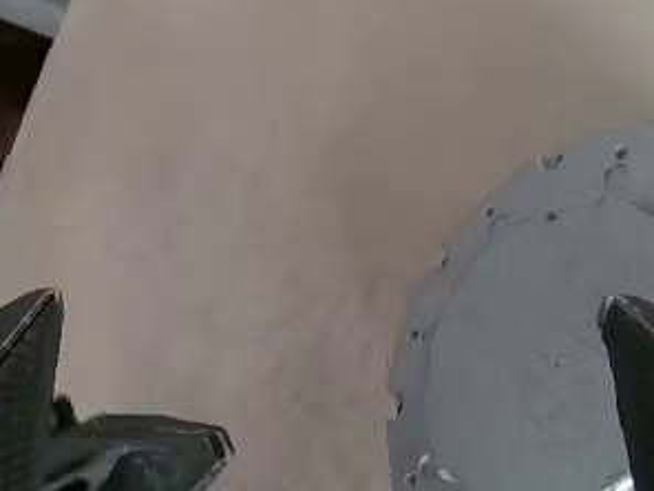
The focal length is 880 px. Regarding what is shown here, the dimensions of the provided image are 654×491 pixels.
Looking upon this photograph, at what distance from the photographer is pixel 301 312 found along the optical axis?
269mm

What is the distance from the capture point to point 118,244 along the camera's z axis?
380 mm

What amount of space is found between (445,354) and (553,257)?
29mm

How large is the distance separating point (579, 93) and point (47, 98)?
0.417 meters

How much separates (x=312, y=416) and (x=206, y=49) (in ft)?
0.615

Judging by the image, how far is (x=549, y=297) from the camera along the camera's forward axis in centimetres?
16.1

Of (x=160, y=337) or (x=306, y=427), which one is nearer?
(x=306, y=427)

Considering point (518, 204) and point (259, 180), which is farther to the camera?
point (259, 180)

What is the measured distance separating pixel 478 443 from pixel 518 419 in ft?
0.034

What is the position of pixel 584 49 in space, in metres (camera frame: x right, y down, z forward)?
(0.061, -0.047, 0.212)

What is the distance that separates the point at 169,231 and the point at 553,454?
0.747 feet

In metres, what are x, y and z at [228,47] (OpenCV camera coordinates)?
(-0.041, -0.083, 0.358)

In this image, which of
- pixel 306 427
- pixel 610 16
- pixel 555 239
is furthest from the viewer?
pixel 306 427

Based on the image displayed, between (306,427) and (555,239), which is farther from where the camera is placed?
(306,427)

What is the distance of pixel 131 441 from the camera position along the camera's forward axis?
148mm

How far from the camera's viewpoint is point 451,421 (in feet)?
0.561

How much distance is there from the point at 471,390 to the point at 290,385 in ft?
0.331

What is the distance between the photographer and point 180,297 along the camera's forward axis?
0.326 meters

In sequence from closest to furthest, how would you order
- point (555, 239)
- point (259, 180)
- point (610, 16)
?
point (555, 239) → point (610, 16) → point (259, 180)

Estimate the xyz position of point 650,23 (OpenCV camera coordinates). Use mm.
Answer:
(72, -50, 200)

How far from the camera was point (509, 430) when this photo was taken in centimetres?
15.8

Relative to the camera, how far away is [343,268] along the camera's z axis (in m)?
0.260

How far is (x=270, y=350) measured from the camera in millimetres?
274
